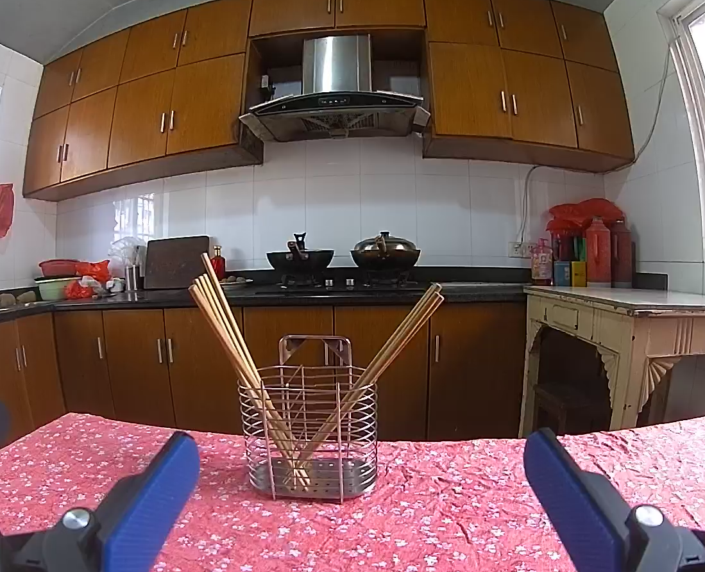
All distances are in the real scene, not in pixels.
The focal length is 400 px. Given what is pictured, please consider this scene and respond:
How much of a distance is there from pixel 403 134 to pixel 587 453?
191.3 centimetres

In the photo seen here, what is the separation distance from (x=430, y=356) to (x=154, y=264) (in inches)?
64.23

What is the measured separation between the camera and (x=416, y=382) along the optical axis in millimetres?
1542

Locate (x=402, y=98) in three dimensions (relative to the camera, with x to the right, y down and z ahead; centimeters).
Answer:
(21.6, -84.4, 162.0)

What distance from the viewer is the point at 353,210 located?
2096 millimetres

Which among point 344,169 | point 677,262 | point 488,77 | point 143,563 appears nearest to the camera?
point 143,563

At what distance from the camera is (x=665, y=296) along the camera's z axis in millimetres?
925

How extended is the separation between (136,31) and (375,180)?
178.2 cm

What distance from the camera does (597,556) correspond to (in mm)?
57

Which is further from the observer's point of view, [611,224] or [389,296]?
[611,224]

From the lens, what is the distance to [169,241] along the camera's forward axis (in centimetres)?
212.0

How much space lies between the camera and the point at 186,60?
5.735 ft

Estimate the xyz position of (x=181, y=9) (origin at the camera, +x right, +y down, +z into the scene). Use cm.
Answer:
(-99.8, -165.5, 173.8)

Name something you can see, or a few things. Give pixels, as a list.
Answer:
- chopstick holder (308,432)

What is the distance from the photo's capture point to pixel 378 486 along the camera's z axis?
16.11 inches

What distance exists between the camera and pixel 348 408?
388mm

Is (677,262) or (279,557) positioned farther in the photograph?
(677,262)

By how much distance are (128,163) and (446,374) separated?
6.223 ft
